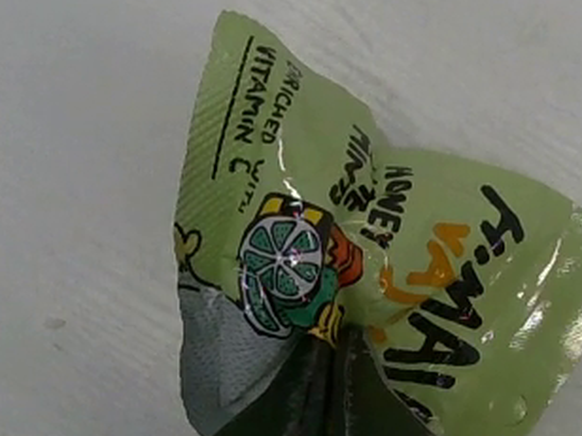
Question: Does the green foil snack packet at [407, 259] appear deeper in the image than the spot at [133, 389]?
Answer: No.

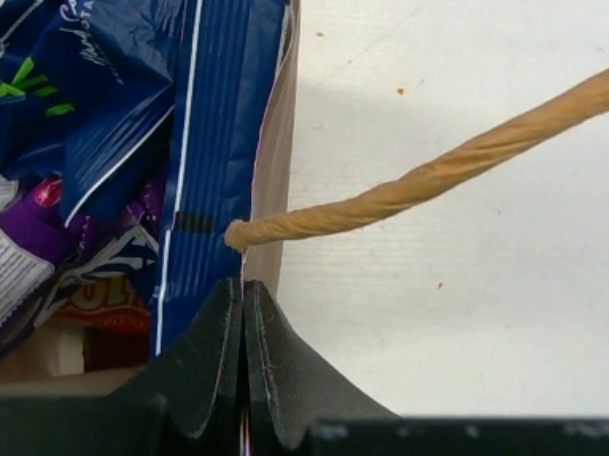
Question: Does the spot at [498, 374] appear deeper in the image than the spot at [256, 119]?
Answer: Yes.

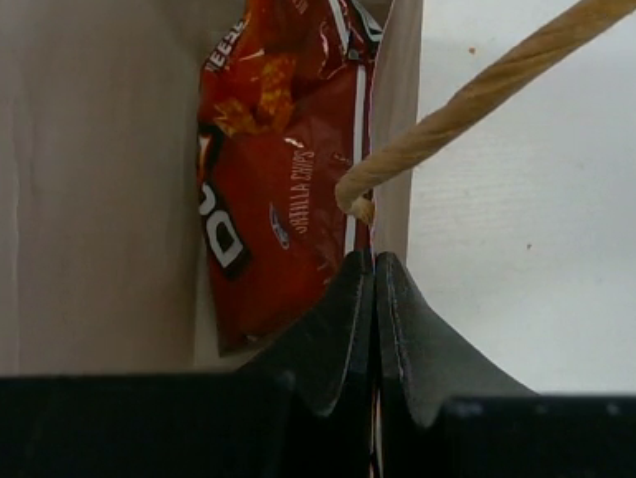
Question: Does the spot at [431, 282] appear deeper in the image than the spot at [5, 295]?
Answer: Yes.

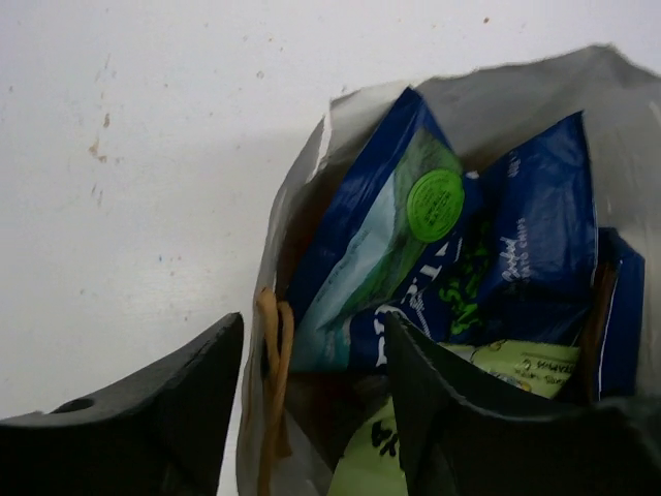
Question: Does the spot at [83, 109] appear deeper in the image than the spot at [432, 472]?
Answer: Yes.

